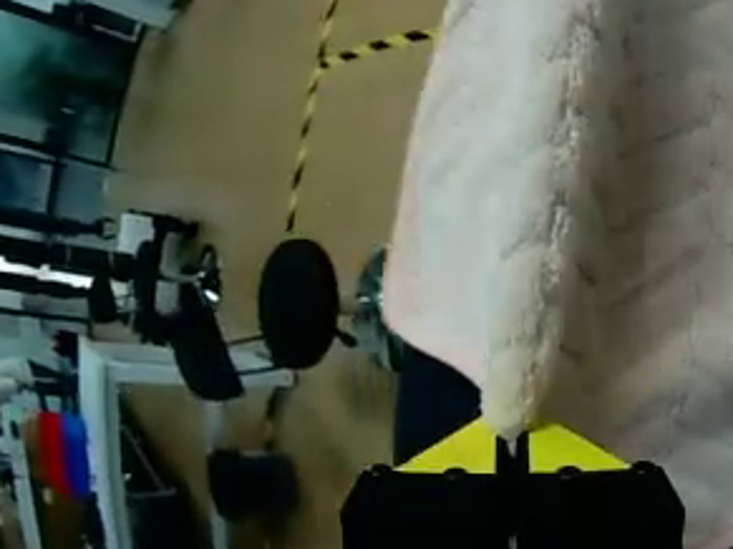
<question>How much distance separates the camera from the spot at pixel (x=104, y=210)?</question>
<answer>Around 4.33 m</answer>
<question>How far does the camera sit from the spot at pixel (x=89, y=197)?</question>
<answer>Around 4.31 m</answer>
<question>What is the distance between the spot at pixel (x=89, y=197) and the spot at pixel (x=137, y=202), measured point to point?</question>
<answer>Around 1.24 m</answer>
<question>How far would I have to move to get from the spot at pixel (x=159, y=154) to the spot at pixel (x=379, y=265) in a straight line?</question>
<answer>Around 2.36 m</answer>
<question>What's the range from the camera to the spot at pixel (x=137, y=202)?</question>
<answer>Around 3.48 m</answer>
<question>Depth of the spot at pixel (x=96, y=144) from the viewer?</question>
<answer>Around 4.28 m</answer>
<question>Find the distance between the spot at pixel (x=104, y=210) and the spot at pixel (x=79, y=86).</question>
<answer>Around 1.10 m</answer>
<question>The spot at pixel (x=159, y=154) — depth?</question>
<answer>Around 3.23 m</answer>
